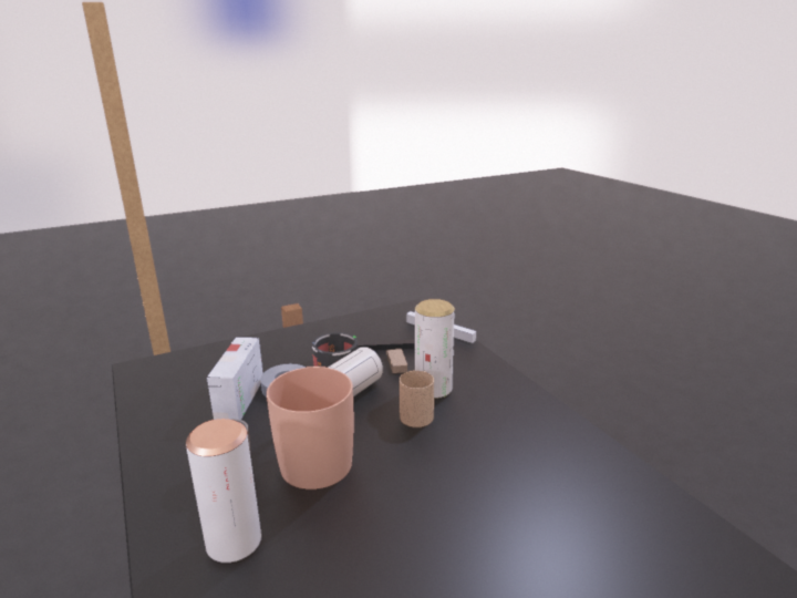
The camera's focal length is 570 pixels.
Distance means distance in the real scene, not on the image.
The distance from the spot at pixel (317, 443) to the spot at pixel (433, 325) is 23.0 cm.
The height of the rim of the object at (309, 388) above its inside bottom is 10.3 cm.
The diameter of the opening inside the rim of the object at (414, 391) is 4.3 cm.
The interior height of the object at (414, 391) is 5.3 cm.
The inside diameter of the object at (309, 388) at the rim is 9.1 cm.
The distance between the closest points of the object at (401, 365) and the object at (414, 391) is 9.5 cm.
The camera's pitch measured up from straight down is 67°.
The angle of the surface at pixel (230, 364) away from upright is 90°.
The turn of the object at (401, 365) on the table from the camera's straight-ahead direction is 10°.
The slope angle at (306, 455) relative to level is 87°.
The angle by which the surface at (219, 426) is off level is 0°.
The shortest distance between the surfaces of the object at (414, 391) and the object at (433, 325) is 2.2 cm.
